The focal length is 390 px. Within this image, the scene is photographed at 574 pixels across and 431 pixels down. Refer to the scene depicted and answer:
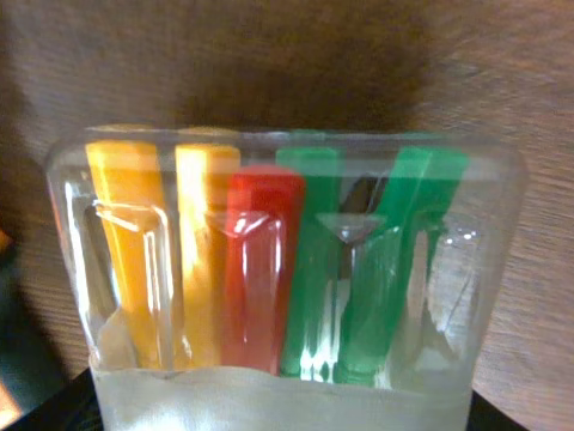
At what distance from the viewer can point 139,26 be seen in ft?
0.24

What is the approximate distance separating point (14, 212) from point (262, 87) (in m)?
0.06

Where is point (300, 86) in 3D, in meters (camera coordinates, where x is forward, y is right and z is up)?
(0.077, 0.003, 0.026)

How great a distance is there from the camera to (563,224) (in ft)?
0.30

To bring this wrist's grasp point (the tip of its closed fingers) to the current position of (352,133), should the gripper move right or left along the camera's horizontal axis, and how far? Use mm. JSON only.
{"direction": "right", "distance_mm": 19}

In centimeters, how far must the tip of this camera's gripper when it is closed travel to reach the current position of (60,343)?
5.7

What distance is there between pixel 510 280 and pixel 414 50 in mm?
59

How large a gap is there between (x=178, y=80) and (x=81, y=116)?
2.3 centimetres

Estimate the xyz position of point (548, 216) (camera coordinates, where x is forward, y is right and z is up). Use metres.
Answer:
(0.090, 0.059, 0.000)

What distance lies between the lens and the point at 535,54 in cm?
7.7

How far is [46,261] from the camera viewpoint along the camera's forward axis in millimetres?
92

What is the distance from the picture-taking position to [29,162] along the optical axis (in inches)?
3.25

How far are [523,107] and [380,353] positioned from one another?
0.06 metres

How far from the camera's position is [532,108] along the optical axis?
81 mm

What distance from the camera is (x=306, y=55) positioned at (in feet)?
0.25

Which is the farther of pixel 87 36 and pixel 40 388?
pixel 40 388

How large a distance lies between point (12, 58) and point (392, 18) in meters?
0.07

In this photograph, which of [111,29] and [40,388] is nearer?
[111,29]

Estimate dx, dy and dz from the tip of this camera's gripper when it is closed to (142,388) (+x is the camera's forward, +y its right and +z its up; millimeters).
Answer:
(-29, -20, 4)

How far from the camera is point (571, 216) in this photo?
0.294 feet

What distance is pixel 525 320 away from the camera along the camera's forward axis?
10.1 centimetres

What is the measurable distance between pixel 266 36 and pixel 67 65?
0.04 m

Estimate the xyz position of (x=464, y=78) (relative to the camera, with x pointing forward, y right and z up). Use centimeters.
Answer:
(7.8, 3.5, 2.7)
